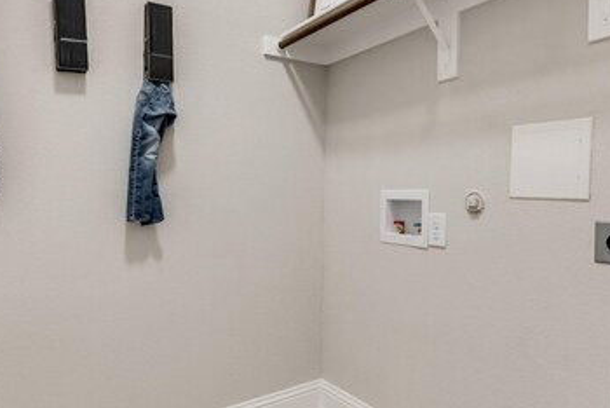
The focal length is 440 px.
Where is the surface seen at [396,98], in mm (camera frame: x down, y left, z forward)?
(-460, -388, 1912)

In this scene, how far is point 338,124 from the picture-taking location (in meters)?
2.25

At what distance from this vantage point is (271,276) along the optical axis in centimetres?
218

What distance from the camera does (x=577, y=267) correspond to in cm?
135

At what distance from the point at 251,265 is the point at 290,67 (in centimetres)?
99

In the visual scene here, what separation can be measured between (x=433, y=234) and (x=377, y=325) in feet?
1.78

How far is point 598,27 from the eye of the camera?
4.12 feet

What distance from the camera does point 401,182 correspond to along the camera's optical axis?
1893mm

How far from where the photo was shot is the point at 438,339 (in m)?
1.78

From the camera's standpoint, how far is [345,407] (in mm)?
2218

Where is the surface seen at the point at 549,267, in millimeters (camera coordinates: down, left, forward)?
(189, -745, 1415)

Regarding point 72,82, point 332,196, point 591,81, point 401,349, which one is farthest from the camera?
point 332,196

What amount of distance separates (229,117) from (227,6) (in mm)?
508

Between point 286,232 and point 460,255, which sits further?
point 286,232

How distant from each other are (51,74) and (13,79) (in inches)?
5.0

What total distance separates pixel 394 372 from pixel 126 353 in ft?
3.70

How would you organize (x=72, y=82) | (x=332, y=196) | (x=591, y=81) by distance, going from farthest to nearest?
(x=332, y=196)
(x=72, y=82)
(x=591, y=81)

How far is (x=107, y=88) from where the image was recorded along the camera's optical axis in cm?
169

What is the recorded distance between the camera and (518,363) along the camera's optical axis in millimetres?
1514

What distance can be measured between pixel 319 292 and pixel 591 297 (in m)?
1.30

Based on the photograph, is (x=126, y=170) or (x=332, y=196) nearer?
(x=126, y=170)

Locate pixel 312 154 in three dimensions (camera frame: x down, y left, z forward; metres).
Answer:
(-0.26, -0.03, 2.29)

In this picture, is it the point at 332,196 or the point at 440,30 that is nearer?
the point at 440,30
